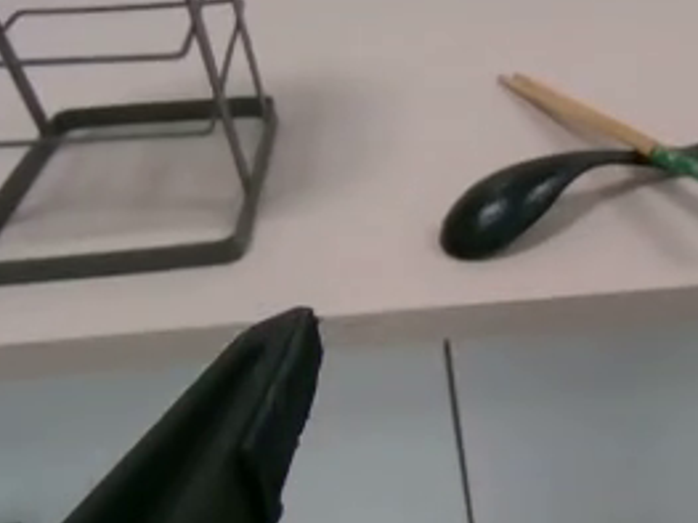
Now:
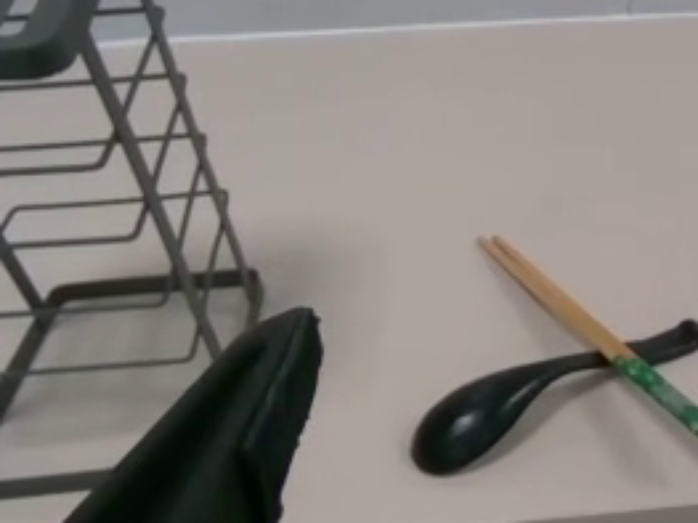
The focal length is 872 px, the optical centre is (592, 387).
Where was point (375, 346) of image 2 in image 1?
[396, 161]
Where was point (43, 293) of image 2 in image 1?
[49, 115]
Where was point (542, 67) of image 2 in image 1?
out of view
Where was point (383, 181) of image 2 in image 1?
[397, 36]
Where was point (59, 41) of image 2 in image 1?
out of view
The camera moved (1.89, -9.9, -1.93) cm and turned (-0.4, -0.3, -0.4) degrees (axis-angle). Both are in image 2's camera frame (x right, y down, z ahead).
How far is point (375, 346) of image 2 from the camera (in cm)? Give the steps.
In image 1: (396, 161)
Lens distortion: small
Corrected for the turn = (396, 161) rotated by (0.4, 0.3, 0.4) degrees = (402, 153)
Disparity in y = 153 - 346 = -193 px
Pixels from centre = 153 - 387 = -234 px
Depth = (focal length * move down - pixels from centre * move ahead) / disparity = (872 * (-9.9) - (-234) * (-1.93)) / (-193) = (-8632.8 - 451.62) / (-193) = -9084.42 / (-193) = 47.1 cm
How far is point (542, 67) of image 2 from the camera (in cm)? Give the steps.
In image 1: out of view, so can't triangulate
Depth by eye: about 75.0 cm
